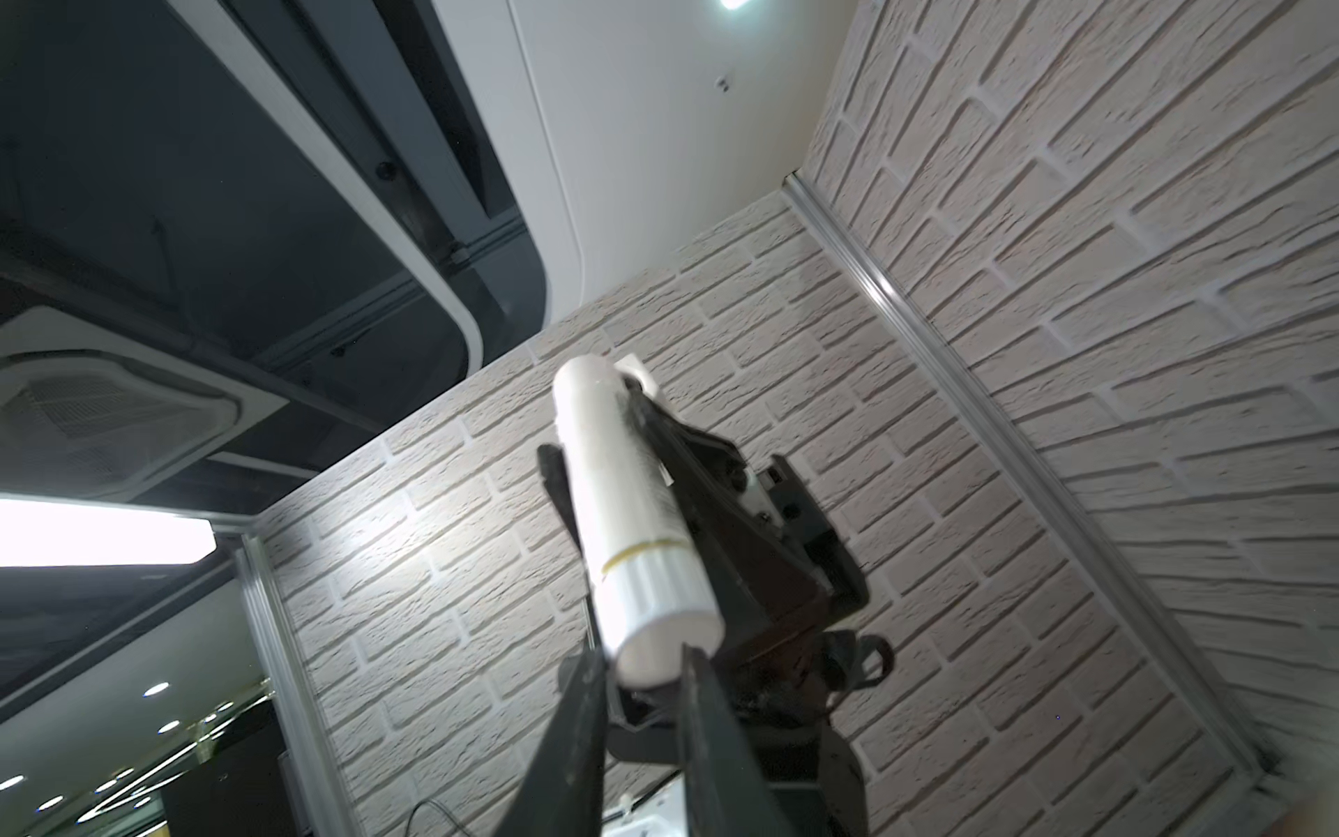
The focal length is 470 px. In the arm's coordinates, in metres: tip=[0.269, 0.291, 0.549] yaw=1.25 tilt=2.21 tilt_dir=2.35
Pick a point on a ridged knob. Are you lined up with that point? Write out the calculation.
Ridged knob: at (655, 586)
Spot straight below the gripper: (649, 678)
Error right in the image: about 0.009 m
Error up in the image: about -0.009 m, ignoring height (the point only appears above the landing spot because of the viewpoint)
Image right, in the arm's axes = (cos(yaw), sin(yaw)) = (cos(1.25), sin(1.25)) = (0.315, 0.949)
Image up, in the arm's axes = (-sin(yaw), cos(yaw)) = (-0.949, 0.315)
Move = error right * image right + error up * image up = 0.009 * (0.315, 0.949) + (-0.009) * (-0.949, 0.315) = (0.011, 0.006) m
Goal = tip + move = (0.269, 0.291) + (0.011, 0.006) = (0.280, 0.297) m
Length of the move = sqrt(0.011^2 + 0.006^2) = 0.013 m
Lined up (within 0.02 m)? 0.013 < 0.02, so yes
